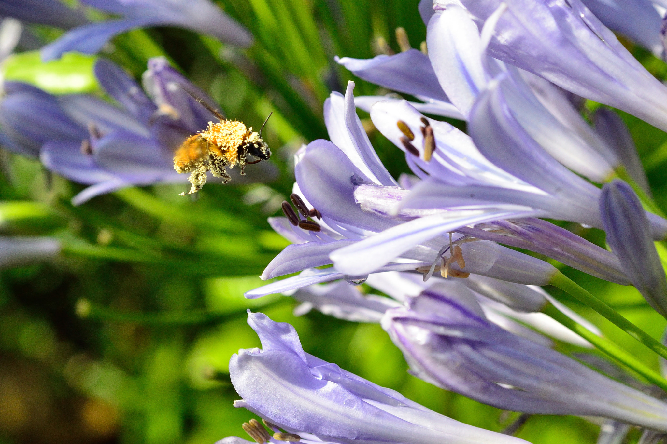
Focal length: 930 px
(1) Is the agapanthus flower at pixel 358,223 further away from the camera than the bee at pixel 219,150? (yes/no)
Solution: No.
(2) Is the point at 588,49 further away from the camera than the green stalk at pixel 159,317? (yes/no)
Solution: No.
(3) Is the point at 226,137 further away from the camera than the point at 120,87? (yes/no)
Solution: No.
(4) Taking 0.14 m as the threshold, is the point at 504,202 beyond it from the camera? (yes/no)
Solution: No.
